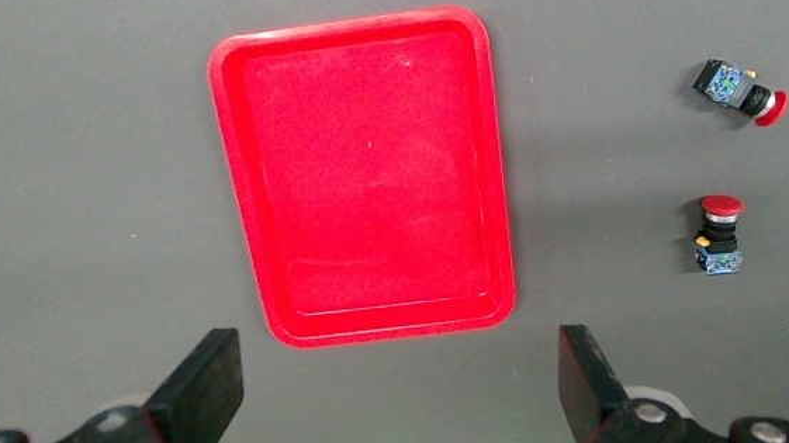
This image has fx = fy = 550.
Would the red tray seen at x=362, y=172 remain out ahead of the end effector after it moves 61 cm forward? No
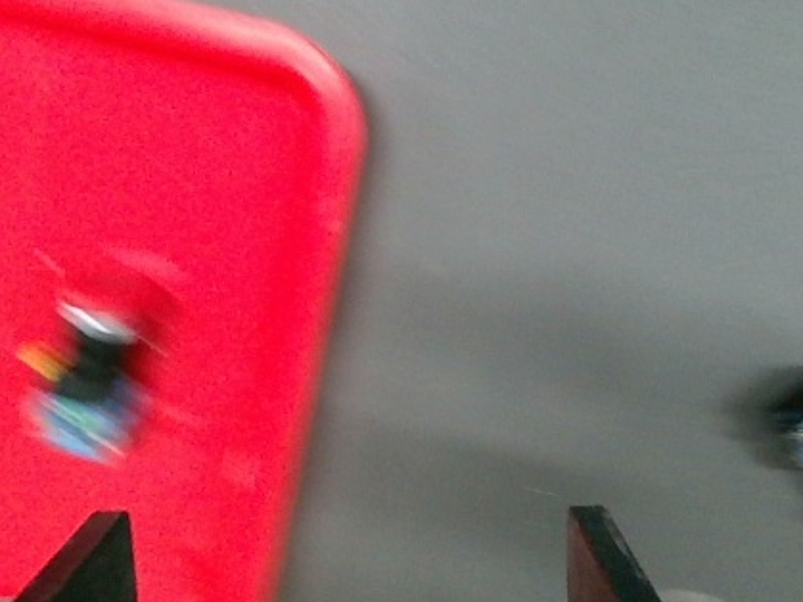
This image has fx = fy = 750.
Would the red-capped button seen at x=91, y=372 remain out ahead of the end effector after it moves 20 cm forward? No
